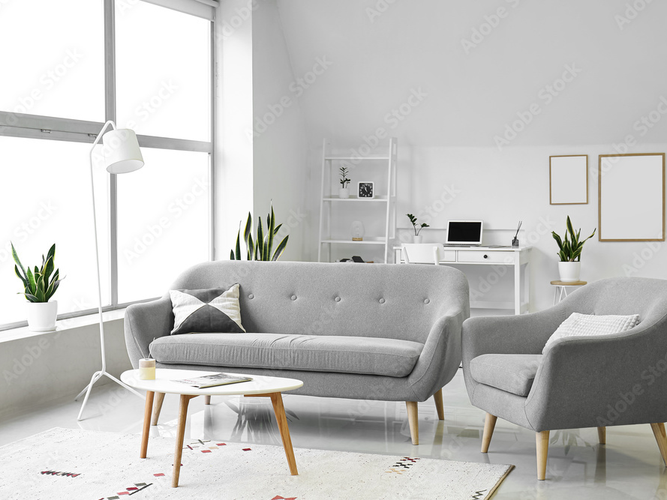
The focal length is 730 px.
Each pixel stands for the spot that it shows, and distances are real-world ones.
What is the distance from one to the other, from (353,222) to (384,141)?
0.87 metres

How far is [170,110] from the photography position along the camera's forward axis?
573 centimetres

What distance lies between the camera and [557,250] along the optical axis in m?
6.83

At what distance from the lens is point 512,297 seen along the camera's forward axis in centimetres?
698

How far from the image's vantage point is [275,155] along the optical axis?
657 centimetres

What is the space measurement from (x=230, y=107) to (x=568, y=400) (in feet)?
13.7

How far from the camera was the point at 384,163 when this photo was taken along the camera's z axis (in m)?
7.30

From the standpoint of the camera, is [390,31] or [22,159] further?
[390,31]

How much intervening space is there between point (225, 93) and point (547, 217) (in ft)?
10.4

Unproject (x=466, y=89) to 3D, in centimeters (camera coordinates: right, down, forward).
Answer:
(120, -145, 658)

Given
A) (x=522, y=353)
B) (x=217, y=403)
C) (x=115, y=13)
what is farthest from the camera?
(x=115, y=13)

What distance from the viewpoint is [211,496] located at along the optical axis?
8.68 ft

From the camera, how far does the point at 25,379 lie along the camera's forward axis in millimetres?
4027

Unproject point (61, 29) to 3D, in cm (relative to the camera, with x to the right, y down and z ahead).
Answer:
(-173, -141, 464)

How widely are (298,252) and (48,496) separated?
468cm

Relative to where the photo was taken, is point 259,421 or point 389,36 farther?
point 389,36

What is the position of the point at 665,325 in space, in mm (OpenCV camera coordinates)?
(1346, 308, 2960)

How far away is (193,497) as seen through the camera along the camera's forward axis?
8.66 feet

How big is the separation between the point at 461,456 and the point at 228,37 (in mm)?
4231

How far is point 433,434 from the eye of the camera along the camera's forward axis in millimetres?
3505

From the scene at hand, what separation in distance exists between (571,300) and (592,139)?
139 inches

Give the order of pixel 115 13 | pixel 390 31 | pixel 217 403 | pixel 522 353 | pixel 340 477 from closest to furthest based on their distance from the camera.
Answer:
pixel 340 477
pixel 522 353
pixel 217 403
pixel 115 13
pixel 390 31

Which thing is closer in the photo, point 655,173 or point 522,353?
point 522,353
